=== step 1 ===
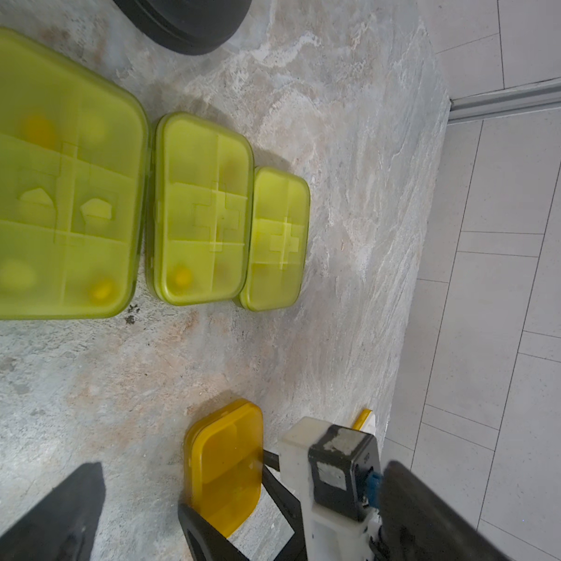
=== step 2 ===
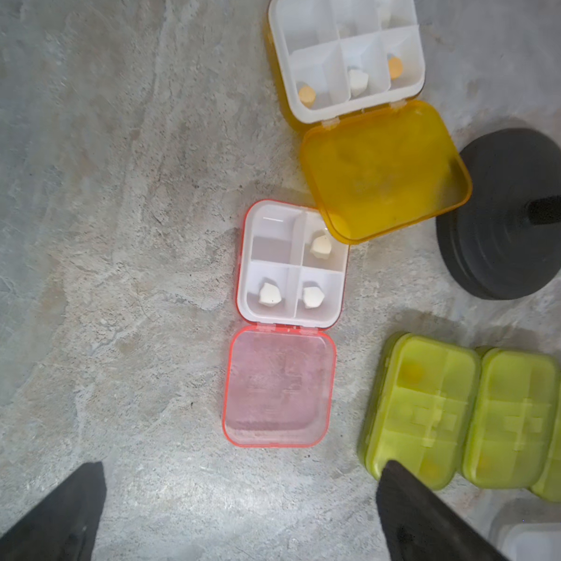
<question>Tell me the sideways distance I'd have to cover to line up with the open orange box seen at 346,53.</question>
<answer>60 millimetres right</answer>
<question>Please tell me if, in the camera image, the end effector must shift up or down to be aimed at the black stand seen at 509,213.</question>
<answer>up</answer>
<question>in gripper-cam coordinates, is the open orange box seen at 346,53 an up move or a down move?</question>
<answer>up</answer>
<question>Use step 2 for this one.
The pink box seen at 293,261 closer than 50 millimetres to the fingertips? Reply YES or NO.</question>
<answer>NO</answer>
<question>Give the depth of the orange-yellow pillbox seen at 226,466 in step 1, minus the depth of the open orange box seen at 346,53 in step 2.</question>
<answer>62 millimetres</answer>
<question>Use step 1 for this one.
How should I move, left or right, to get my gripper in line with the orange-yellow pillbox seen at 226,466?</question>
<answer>left</answer>
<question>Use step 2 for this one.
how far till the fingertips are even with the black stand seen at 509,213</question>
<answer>approx. 152 millimetres</answer>
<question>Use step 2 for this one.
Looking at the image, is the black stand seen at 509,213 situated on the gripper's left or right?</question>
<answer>right</answer>
